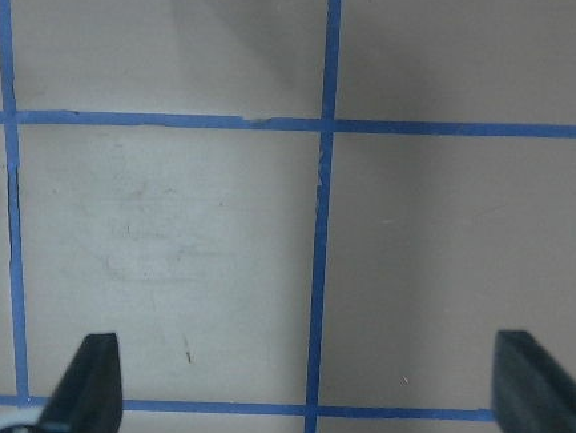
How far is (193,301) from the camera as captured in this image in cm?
49.3

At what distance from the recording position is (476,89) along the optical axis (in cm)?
46.1

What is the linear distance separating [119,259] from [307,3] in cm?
24.0

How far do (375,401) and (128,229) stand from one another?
24.4cm

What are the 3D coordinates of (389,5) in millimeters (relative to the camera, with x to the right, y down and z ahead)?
(72, -151, 445)

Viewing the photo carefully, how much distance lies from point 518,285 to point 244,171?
0.763 ft

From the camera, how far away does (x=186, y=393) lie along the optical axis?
0.512 meters

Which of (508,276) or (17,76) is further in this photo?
(508,276)

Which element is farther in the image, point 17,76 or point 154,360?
point 154,360

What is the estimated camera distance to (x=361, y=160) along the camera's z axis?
47.1 centimetres

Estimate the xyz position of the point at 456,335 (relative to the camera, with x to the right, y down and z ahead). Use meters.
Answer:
(0.134, 0.094, 0.507)

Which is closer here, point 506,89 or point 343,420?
point 506,89

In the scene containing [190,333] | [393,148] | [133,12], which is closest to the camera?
[133,12]

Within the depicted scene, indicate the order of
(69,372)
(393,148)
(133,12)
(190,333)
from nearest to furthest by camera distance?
(69,372) → (133,12) → (393,148) → (190,333)

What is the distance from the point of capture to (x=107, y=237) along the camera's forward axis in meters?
0.479

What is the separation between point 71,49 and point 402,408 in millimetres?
383

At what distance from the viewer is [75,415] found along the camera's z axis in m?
0.111

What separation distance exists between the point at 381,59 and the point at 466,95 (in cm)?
6.9

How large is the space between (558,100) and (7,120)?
0.409m

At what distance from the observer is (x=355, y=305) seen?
49.8cm

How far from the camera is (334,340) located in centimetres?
50.5

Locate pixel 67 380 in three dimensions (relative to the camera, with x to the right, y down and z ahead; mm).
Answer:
(-43, 32, 120)

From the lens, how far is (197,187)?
0.472m
